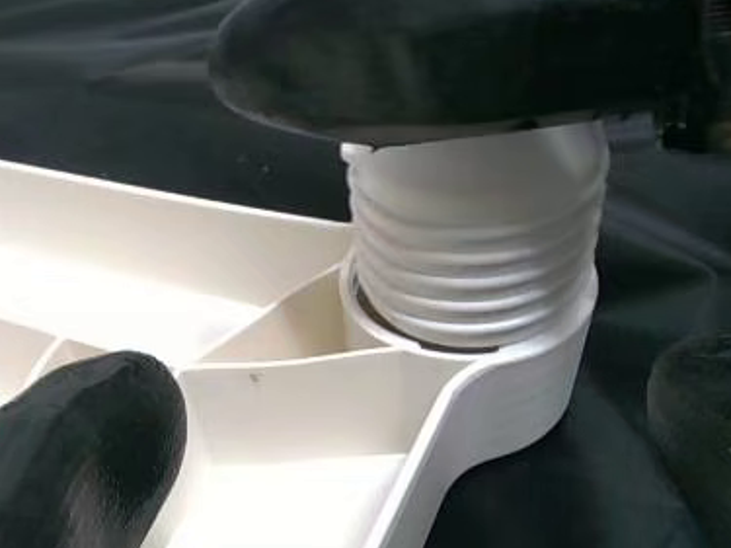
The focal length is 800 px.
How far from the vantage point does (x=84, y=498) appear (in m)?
0.07

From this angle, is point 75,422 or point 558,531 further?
point 558,531

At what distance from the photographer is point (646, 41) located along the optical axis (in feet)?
0.28

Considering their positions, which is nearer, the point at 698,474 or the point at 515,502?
the point at 698,474

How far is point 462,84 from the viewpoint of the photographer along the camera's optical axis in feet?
0.28

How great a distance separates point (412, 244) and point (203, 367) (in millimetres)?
45

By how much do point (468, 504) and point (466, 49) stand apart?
10.1 cm

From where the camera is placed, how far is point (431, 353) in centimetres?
14.5

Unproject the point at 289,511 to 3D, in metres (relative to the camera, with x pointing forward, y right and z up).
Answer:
(0.151, -0.015, -0.045)

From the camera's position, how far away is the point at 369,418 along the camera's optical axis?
0.15 m

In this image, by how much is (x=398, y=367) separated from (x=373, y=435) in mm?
17

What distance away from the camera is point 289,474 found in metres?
0.16

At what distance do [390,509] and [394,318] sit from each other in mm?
39

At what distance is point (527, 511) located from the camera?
155mm

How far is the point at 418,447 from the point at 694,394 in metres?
0.05

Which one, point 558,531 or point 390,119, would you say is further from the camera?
point 558,531

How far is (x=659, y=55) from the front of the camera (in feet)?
0.29

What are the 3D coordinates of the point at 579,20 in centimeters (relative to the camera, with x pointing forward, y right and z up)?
(8.4, 2.2, 2.6)

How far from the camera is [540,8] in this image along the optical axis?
0.273ft

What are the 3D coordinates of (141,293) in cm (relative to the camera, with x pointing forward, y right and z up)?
(21.1, -5.9, -0.5)

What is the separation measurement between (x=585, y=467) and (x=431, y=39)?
10.6 centimetres
